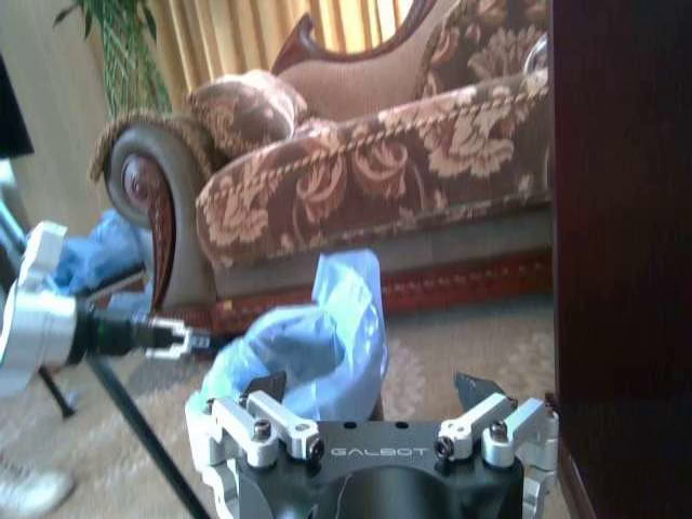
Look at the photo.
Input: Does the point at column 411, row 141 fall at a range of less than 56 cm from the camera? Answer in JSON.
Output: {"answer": false}
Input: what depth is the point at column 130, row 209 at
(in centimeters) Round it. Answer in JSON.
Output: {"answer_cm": 107}
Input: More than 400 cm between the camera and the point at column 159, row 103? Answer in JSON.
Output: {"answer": false}
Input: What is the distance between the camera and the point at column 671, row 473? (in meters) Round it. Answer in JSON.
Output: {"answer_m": 0.45}
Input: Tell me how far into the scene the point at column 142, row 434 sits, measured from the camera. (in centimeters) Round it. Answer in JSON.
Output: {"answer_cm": 54}
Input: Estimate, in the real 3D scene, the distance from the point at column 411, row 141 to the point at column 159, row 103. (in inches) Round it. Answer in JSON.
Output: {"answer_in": 65}
